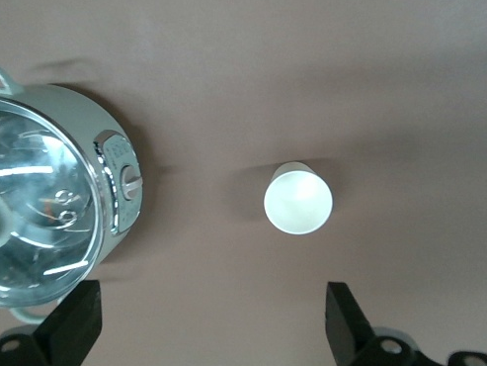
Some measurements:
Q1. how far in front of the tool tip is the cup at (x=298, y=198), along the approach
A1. 27.8 centimetres

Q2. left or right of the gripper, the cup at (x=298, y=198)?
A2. right

